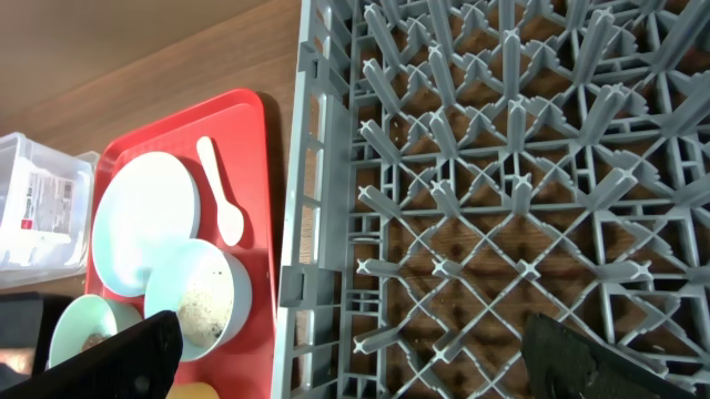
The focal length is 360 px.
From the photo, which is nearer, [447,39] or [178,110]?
[447,39]

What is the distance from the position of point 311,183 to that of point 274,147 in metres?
0.110

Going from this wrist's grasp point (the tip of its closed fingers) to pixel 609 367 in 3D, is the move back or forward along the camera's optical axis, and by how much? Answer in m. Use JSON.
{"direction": "back", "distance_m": 0.030}

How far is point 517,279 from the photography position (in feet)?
0.896

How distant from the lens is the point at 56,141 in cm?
61.1

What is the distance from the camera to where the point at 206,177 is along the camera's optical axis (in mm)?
444

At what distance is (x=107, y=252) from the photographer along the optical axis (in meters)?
0.478

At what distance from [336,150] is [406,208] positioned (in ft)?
0.274

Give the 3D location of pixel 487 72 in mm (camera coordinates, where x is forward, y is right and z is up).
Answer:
(314, 119, 110)

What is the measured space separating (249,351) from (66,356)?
25.1 centimetres

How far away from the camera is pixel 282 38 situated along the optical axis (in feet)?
1.490

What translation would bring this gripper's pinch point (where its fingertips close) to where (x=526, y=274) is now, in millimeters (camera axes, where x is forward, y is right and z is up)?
(174, 131, -22)

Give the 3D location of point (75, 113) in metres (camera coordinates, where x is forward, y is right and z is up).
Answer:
(0.608, -0.470, 0.145)

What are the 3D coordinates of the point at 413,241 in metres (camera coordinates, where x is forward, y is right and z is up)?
(0.320, 0.055, -0.038)

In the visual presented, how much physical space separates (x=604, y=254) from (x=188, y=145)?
0.465 m

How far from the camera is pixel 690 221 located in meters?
0.243

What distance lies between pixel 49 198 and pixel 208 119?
0.240 m

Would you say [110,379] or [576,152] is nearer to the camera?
[110,379]

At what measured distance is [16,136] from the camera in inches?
18.04

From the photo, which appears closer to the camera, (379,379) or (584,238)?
(584,238)

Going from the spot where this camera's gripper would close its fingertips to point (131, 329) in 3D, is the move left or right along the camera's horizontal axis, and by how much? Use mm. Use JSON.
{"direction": "left", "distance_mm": 48}

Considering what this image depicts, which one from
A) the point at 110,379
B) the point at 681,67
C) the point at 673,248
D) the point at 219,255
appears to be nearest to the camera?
the point at 110,379

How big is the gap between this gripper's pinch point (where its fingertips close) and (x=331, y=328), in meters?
0.230

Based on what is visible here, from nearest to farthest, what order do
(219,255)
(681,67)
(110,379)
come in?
(110,379)
(681,67)
(219,255)

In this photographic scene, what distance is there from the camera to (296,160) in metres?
0.280

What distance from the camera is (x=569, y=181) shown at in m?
0.275

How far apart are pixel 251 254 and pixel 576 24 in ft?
1.221
